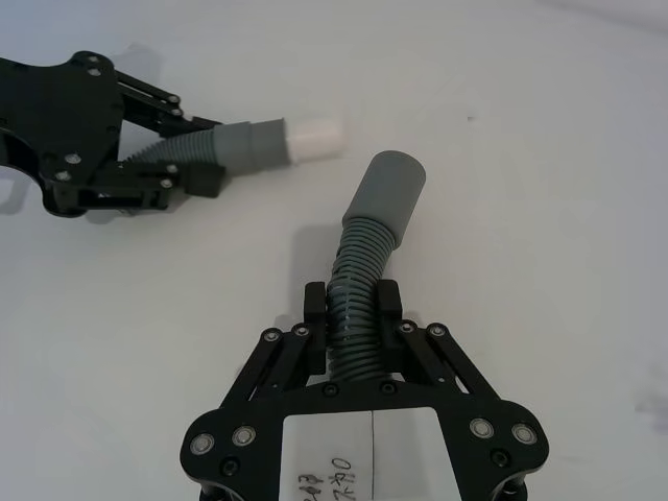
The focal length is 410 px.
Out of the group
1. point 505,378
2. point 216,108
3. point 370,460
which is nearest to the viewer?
point 370,460

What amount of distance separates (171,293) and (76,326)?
0.045 metres

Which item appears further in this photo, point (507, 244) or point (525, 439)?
point (507, 244)

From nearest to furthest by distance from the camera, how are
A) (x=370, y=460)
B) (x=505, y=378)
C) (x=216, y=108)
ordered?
1. (x=370, y=460)
2. (x=505, y=378)
3. (x=216, y=108)

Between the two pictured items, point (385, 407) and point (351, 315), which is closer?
point (385, 407)

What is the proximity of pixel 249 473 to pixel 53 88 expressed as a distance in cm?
16.8

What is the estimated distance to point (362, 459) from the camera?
0.098 metres

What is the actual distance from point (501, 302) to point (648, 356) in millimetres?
56

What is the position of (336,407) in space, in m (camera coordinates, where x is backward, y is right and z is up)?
(-0.111, 0.000, -0.043)

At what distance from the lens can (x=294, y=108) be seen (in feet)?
0.770

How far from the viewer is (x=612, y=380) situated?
0.152 m

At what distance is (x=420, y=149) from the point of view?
0.211 m

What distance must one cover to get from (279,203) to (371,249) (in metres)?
0.061

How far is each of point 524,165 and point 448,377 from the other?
4.77 inches

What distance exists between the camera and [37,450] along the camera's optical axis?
0.163m

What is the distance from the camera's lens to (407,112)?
0.741 feet

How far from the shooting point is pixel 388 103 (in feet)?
0.758

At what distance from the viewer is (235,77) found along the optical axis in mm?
252

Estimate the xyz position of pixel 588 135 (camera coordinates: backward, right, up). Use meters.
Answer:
(-0.206, 0.128, 0.059)

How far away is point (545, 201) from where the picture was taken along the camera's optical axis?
0.188 m

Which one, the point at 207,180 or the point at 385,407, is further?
the point at 207,180

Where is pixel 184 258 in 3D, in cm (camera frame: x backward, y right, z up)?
(-19.6, -7.3, -0.4)

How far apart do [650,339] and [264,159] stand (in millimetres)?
182
